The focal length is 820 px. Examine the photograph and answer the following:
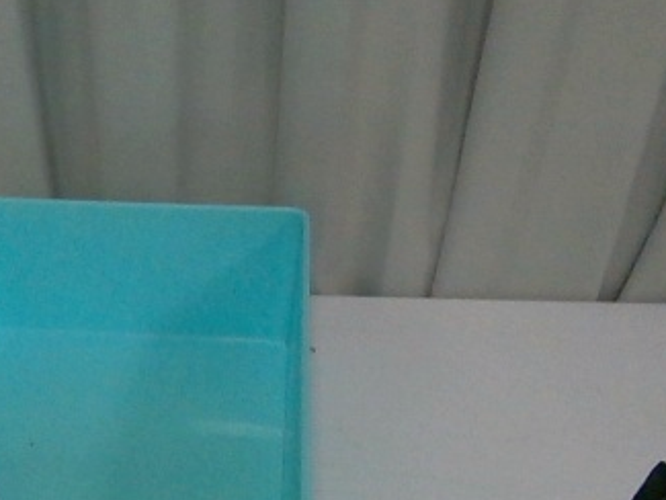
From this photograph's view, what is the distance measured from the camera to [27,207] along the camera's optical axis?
0.51 meters

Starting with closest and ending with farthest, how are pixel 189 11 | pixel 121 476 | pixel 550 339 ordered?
pixel 121 476 → pixel 189 11 → pixel 550 339

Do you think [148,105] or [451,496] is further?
[148,105]

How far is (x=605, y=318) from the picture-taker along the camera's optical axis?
2.086 ft

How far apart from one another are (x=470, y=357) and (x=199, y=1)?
29.6 centimetres

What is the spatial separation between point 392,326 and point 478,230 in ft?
0.30

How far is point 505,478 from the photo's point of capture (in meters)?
0.47

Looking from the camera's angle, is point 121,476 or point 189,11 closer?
point 121,476

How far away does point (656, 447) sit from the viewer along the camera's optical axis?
51.0 cm

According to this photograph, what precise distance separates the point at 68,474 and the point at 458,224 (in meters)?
0.32

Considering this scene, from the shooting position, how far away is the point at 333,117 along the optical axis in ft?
1.81

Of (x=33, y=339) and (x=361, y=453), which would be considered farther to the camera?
(x=33, y=339)

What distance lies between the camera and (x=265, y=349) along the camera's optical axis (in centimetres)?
55.7

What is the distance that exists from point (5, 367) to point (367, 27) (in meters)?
0.32

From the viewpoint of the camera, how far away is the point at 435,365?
0.56 m

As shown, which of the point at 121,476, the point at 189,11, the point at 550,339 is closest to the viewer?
the point at 121,476

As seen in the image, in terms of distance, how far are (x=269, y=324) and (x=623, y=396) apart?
23.6cm

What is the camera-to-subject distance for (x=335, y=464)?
467 millimetres

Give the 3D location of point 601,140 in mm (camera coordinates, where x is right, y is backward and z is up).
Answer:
(175, -568, 71)

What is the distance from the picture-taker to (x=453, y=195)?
59.2cm

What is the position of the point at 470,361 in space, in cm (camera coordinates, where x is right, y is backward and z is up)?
(9.3, -57.0, -7.7)

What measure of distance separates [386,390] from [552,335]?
147 mm

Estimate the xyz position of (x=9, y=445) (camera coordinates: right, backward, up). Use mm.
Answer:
(-188, -452, -114)
